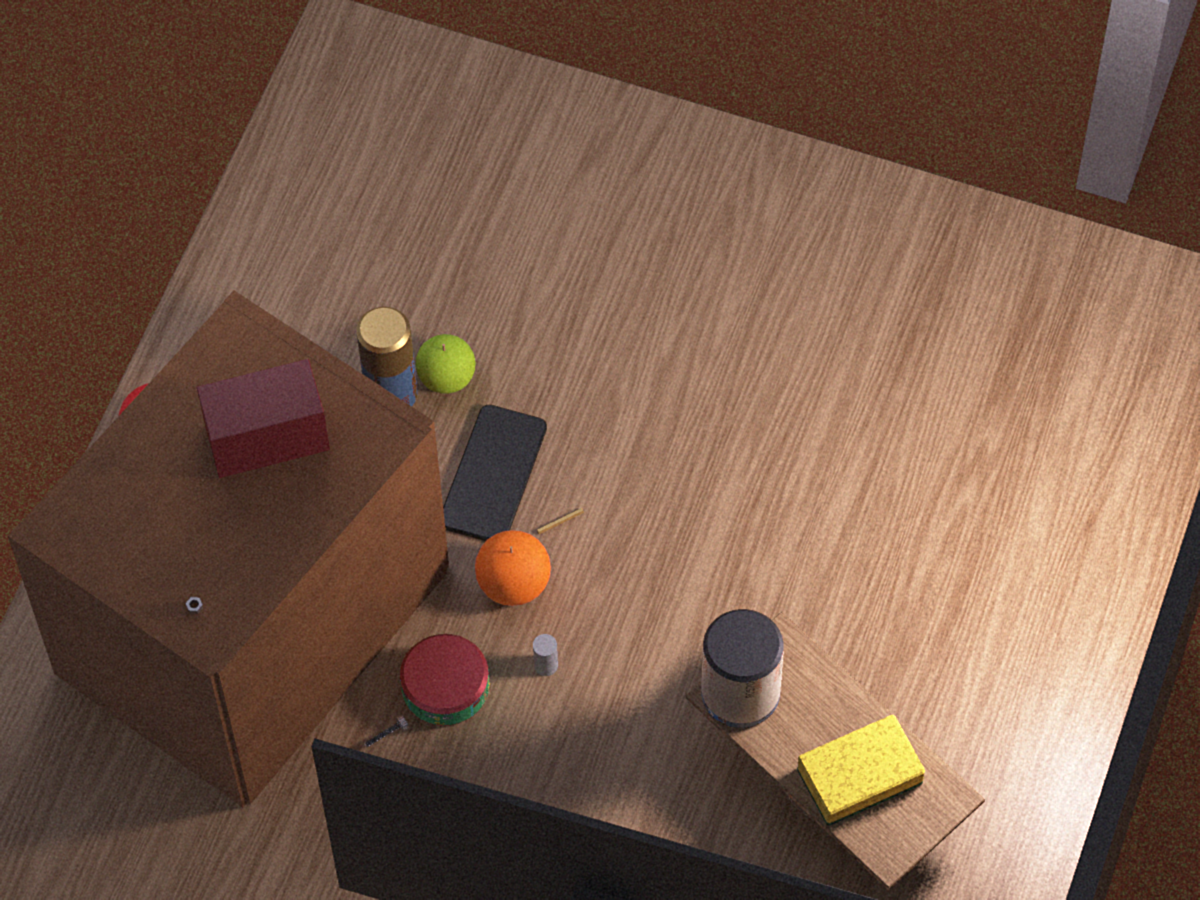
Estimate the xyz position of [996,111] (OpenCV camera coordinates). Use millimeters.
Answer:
(535, -457, 4872)

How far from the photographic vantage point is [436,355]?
3606 millimetres

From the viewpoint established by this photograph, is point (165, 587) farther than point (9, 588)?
No

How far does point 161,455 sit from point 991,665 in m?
0.832

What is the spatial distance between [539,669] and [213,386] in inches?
18.38

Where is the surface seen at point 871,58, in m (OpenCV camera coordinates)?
(0.370, -0.533, 4.916)

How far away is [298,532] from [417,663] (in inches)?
10.77

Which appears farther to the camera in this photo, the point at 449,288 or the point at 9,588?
the point at 9,588

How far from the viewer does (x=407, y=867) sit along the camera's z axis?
125.43 inches

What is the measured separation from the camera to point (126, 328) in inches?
185.96

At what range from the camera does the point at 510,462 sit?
141.72 inches

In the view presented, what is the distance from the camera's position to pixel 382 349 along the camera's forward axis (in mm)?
3520

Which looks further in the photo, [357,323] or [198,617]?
[357,323]

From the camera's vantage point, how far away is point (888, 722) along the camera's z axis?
3.350m

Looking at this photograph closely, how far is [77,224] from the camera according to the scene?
15.753ft

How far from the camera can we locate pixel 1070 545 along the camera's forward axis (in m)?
3.558

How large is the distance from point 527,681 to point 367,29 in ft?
2.593
